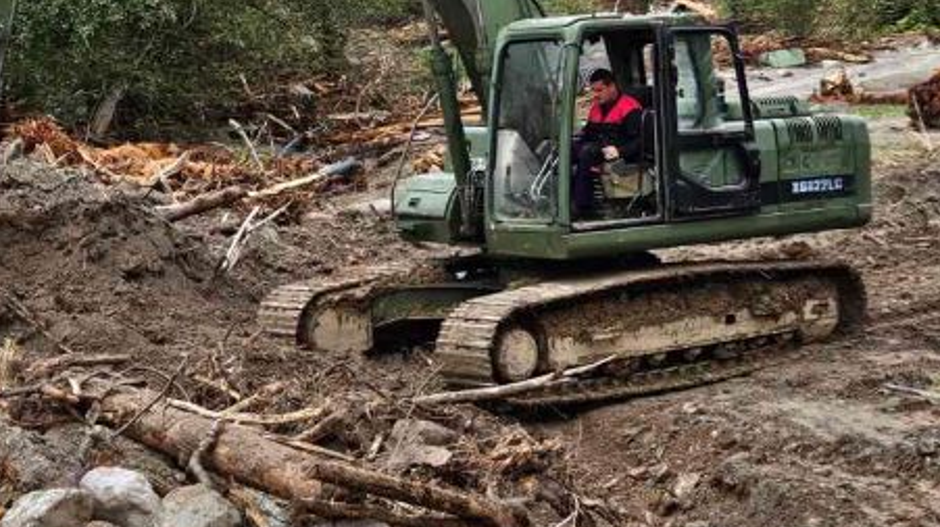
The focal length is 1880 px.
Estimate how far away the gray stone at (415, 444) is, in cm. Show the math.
Edges: (383, 455), (453, 455)
Real size: about 33.6 cm
Apparent size = 453 - 383 = 70 px
Depth = focal length * real size / apparent size = 1880 * 33.6 / 70 = 902.4 cm
